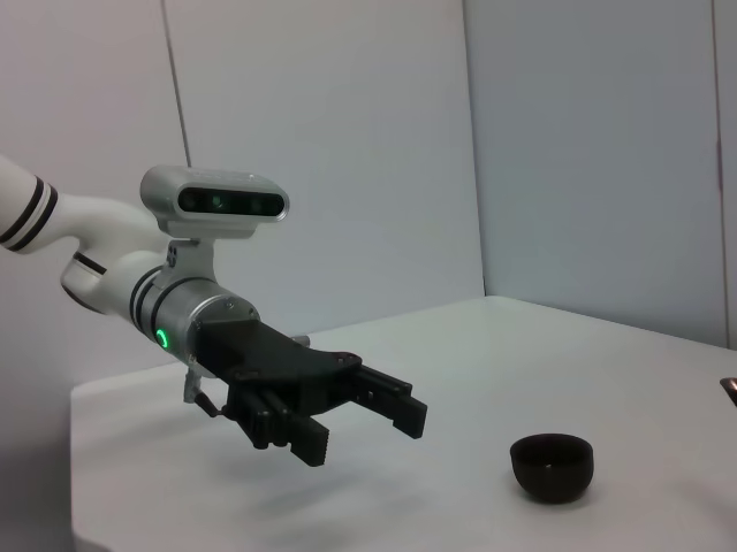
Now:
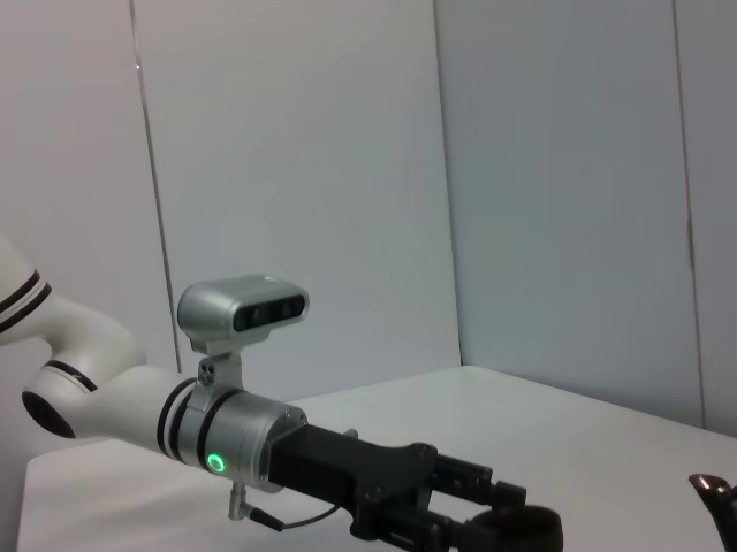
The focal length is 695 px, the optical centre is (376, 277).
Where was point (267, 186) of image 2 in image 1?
[290, 119]
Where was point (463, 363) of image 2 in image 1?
[486, 294]
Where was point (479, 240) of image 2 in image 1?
[503, 170]
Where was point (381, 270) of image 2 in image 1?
[405, 203]
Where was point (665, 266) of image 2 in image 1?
[692, 188]
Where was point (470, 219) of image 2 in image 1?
[493, 148]
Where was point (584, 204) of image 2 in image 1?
[610, 128]
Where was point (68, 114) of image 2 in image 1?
[91, 48]
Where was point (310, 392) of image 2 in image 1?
[332, 323]
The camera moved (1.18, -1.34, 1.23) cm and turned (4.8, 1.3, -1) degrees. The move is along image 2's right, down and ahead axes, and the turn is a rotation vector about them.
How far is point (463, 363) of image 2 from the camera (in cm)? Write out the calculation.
Match in image 1: (486, 294)
Lens distortion: small
With the camera's turn undone = (486, 294) rotated by (-4.8, -1.3, 1) degrees = (470, 354)
Disparity in y = 354 - 363 = -9 px, too small to triangulate
Depth: about 105.2 cm
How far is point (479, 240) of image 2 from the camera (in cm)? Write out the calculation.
Match in image 1: (503, 170)
Lens distortion: small
With the camera's turn undone = (503, 170) rotated by (-4.8, -1.3, 1) degrees = (487, 231)
Disparity in y = 231 - 240 = -9 px, too small to triangulate
Depth: about 97.6 cm
